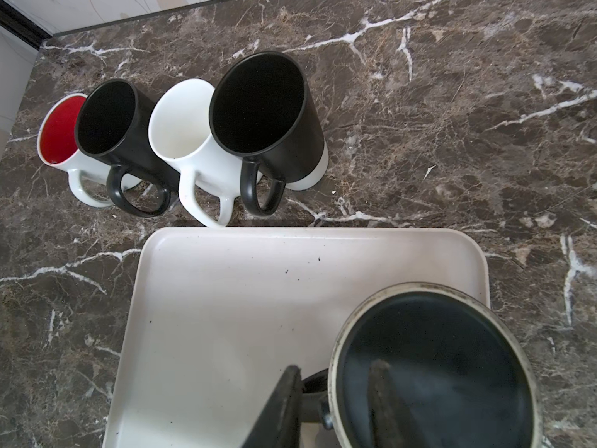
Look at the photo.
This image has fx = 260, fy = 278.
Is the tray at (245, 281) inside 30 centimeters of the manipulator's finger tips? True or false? True
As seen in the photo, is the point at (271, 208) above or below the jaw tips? Above
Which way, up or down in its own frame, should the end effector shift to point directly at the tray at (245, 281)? Down
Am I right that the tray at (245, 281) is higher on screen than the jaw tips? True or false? True
